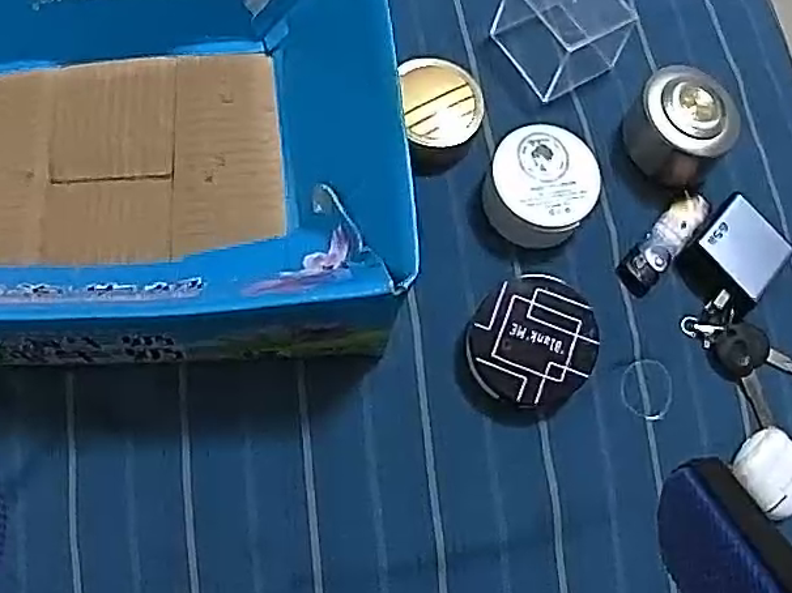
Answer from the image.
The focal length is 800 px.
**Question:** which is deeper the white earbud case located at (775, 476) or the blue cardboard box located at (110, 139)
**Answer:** the blue cardboard box

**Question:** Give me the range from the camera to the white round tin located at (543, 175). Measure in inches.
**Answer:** 19.3 inches

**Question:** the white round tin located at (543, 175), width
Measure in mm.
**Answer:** 73 millimeters

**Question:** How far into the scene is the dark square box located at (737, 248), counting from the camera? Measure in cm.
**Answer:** 48.3 centimeters

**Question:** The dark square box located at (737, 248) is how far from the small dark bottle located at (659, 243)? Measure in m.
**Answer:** 0.055 meters

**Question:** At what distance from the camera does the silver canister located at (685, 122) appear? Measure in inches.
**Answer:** 19.5 inches

